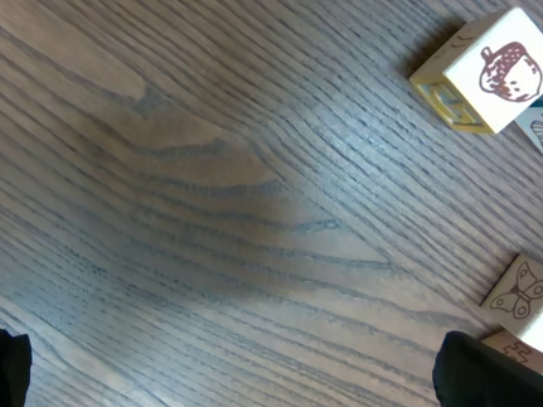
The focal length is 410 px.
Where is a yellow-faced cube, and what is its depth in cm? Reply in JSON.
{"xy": [497, 66], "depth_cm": 13.7}
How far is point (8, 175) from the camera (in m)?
0.18
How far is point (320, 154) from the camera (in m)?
0.18
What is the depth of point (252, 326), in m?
0.20
